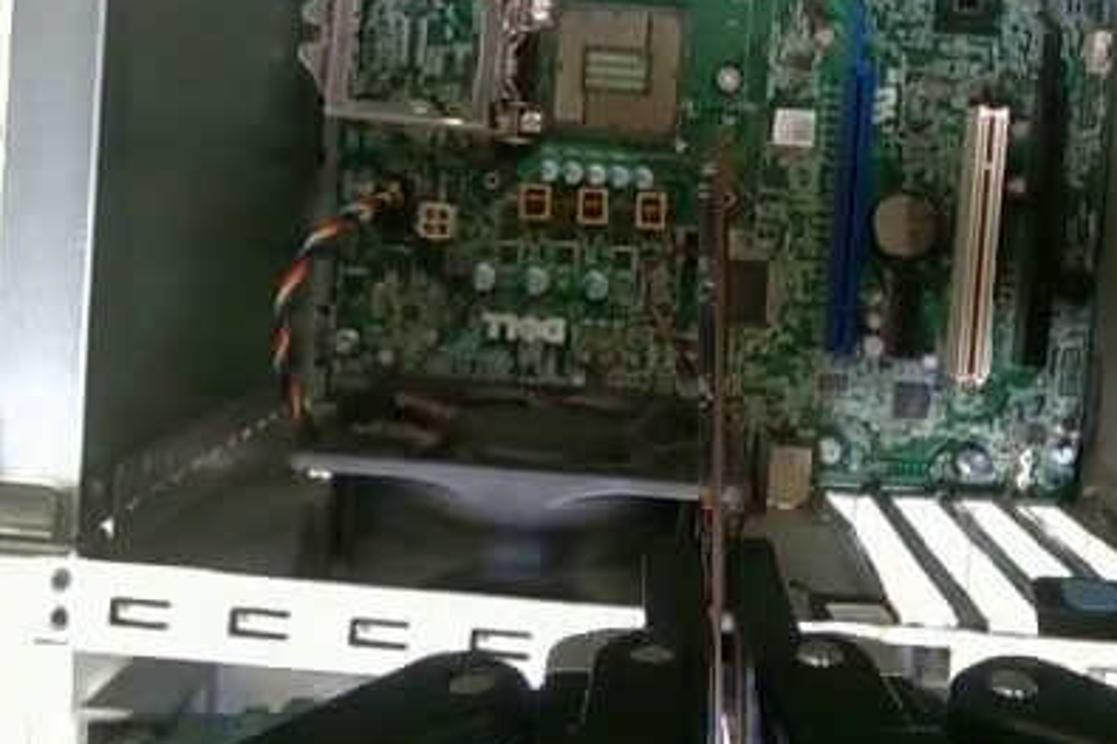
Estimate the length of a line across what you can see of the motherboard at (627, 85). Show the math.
Actual size ~ 24.3 cm
Opposite edges: (327, 66), (1106, 117)
Size in the image = sqrt((1106 - 327)**2 + (117 - 66)**2) = 781 px
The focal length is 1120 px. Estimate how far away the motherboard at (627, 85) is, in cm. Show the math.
Distance = focal length * actual size / size in the image = 1120 * 24.3 / 781 = 34.8 cm
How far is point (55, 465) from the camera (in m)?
0.22
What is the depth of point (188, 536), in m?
0.24
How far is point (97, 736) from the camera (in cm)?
33.1
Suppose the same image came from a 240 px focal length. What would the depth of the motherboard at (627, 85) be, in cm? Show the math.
Distance = focal length * actual size / size in the image = 240 * 24.3 / 781 = 7.5 cm
